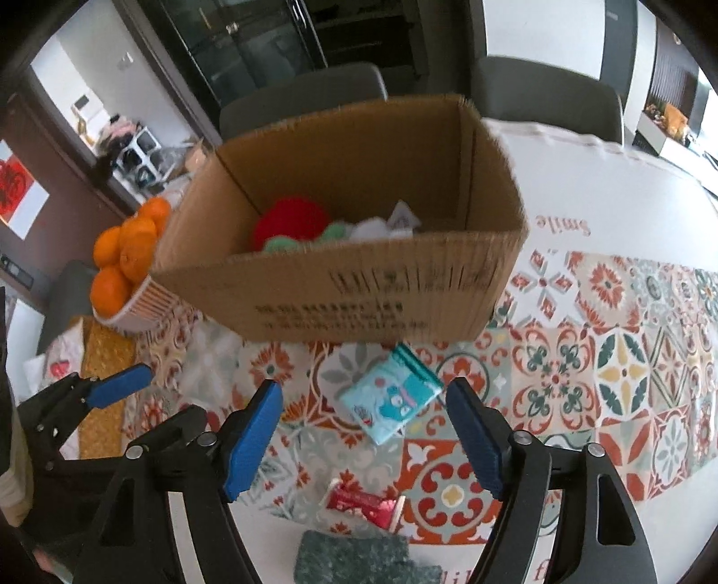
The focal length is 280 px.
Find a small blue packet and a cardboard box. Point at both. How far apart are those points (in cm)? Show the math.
Small blue packet: at (392, 392), depth ≈ 20.6 cm
Cardboard box: at (357, 159), depth ≈ 22.2 cm
Offset across the image ≈ 20.0 cm
Depth offset = 22.2 - 20.6 = 1.6 cm
Distance = sqrt(offset across the image^2 + depth offset^2) = sqrt(20.0^2 + 1.6^2) = 20.1 cm
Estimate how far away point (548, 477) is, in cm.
5.3
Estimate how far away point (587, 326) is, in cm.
20.9
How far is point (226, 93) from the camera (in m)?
1.043
